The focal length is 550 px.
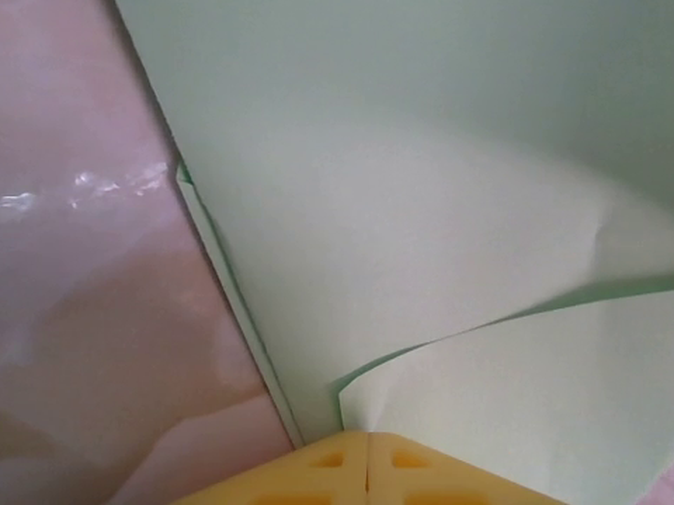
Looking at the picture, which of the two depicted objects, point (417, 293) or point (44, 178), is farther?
point (417, 293)

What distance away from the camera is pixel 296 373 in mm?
86

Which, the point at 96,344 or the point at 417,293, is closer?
the point at 96,344

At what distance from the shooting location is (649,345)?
0.124m

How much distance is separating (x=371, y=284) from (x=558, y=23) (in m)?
0.058

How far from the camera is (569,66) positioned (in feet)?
0.328

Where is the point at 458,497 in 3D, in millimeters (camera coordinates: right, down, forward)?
(16, 31, 70)

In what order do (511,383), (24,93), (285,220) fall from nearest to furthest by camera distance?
1. (24,93)
2. (285,220)
3. (511,383)

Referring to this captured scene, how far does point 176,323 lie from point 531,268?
0.218 feet

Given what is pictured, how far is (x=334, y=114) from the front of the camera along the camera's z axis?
81 mm

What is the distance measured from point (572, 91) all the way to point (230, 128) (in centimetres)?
6.6

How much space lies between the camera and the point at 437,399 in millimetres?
99

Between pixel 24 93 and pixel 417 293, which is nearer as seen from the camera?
pixel 24 93

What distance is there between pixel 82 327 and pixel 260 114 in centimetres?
3.5

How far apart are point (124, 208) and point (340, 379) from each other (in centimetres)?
4.3

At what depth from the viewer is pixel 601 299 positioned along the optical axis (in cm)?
11.5

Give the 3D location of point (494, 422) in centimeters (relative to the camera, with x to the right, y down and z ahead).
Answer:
(3.1, 3.3, 10.6)

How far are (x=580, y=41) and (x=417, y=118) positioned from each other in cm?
3.9

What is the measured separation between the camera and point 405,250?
0.091 meters

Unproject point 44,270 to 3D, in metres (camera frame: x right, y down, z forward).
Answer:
(-0.032, 0.002, 0.063)

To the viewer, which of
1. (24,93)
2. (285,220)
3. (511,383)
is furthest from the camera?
(511,383)

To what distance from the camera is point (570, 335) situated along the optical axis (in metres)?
0.112

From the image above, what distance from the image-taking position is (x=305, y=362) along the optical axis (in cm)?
8.6
